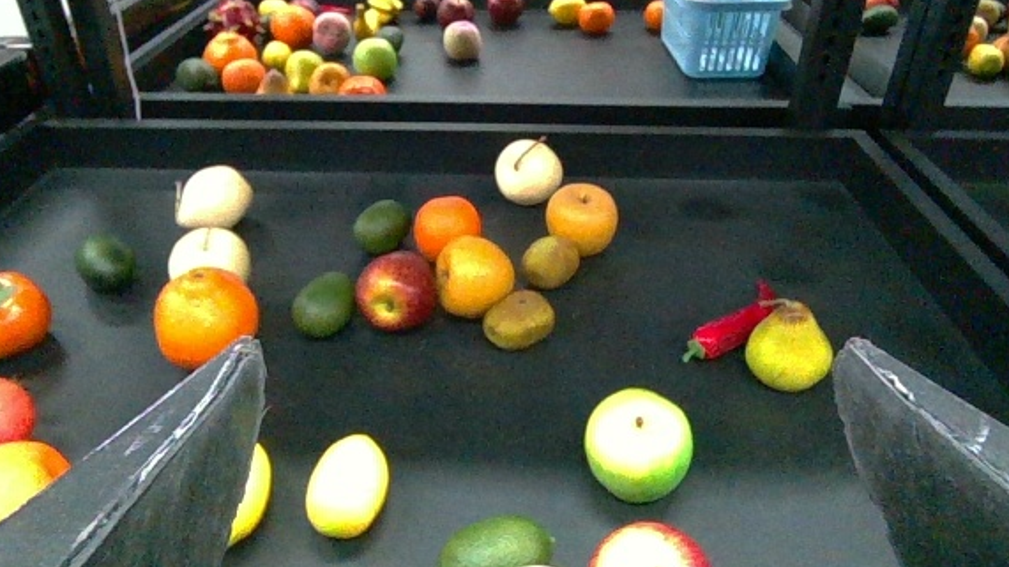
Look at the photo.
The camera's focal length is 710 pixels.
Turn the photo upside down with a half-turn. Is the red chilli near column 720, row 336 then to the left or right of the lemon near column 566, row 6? Left.
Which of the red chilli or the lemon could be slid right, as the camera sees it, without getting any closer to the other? The red chilli.
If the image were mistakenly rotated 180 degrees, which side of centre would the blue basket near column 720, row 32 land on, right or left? Left.
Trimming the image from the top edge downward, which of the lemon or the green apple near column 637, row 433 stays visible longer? The green apple.
